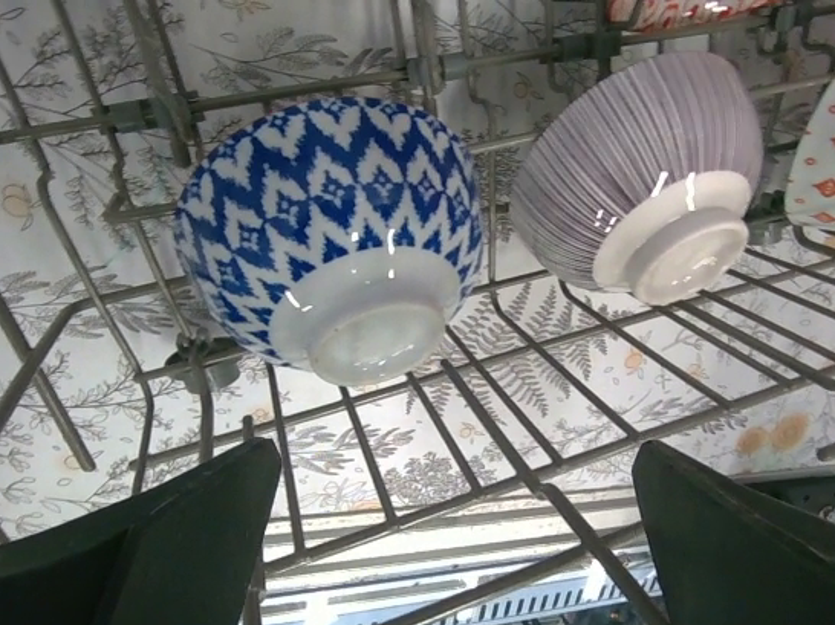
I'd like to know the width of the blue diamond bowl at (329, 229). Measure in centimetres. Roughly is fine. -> 9 cm
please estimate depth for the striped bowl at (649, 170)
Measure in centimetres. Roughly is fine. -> 21 cm
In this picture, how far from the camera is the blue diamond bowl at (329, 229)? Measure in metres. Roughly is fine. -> 0.18 m
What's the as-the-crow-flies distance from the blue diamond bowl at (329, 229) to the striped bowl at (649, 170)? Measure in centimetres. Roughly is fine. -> 11 cm
